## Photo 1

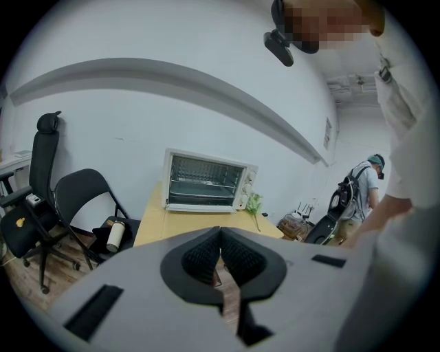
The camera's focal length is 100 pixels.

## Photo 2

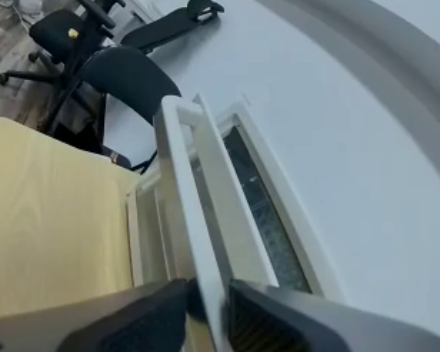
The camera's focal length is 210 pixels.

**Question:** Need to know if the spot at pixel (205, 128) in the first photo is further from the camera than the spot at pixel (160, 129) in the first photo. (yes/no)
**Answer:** Yes

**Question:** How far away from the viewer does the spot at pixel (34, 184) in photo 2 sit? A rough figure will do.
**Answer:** Maybe 241 mm.

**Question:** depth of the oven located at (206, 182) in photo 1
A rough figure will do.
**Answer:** I'd say 669 mm.

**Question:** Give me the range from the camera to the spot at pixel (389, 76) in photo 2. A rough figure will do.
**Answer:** The spot at pixel (389, 76) in photo 2 sits about 551 mm away.

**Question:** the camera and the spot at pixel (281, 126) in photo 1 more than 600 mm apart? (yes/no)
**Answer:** Yes

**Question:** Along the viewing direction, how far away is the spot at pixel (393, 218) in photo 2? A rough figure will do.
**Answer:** 448 mm, roughly.

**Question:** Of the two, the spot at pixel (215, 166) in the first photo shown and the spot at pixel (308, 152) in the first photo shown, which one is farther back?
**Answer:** The spot at pixel (308, 152) in the first photo shown is further.

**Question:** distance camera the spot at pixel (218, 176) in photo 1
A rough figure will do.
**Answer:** Around 739 mm.

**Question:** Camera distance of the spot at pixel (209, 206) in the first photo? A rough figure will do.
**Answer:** Approximately 498 mm.

